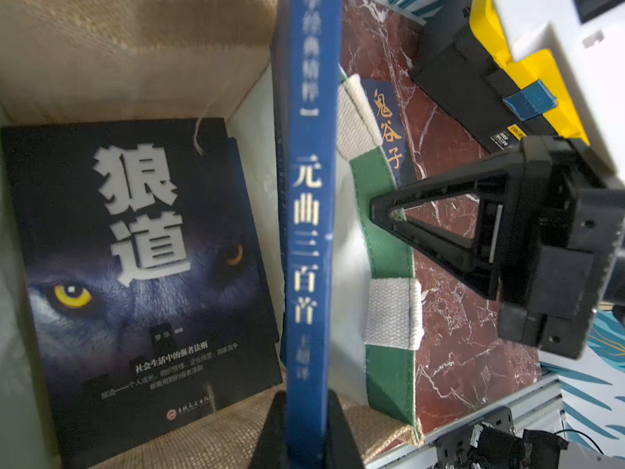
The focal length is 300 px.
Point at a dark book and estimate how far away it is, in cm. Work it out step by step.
Position in the image: (155, 321)
Edges: (110, 122), (176, 427)
Size in pixels = sqrt((176 - 110)**2 + (427 - 122)**2) = 312 px
Actual size ~ 20.6 cm
Distance = focal length * actual size / size in pixels = 300 * 20.6 / 312 = 19.8 cm
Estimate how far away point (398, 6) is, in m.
0.619
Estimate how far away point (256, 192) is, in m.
0.247
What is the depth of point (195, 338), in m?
0.218
